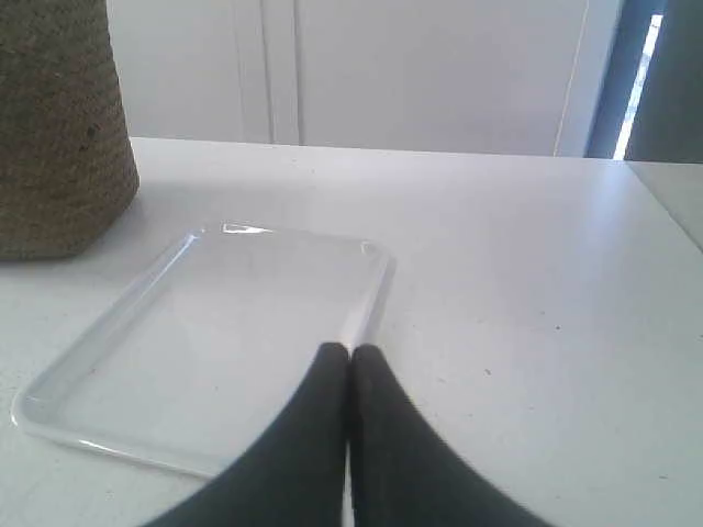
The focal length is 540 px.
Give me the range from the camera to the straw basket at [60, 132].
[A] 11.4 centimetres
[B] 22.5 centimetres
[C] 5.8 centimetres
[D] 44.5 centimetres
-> D
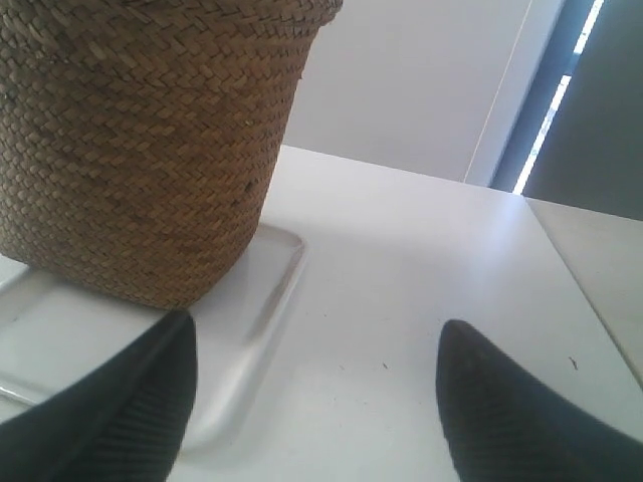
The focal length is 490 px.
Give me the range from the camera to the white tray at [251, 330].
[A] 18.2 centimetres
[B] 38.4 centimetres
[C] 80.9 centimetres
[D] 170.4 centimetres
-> B
